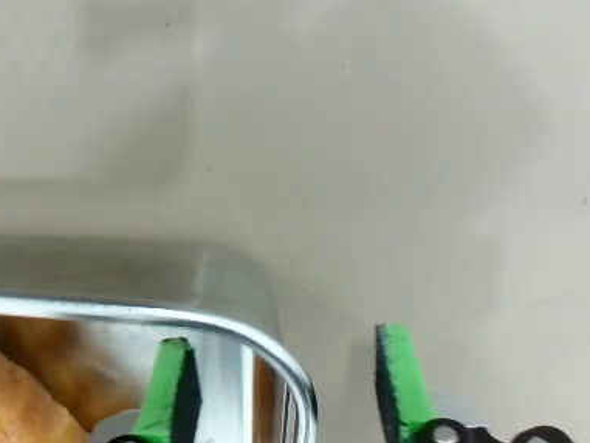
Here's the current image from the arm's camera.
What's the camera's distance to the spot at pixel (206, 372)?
Approximately 6.4 in.
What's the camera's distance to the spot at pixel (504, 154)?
Approximately 6.0 in.
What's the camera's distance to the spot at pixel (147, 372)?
Approximately 6.3 in.
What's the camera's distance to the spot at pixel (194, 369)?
Approximately 5.4 in.
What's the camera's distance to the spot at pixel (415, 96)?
Approximately 5.7 in.
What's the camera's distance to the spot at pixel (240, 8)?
Approximately 5.3 in.
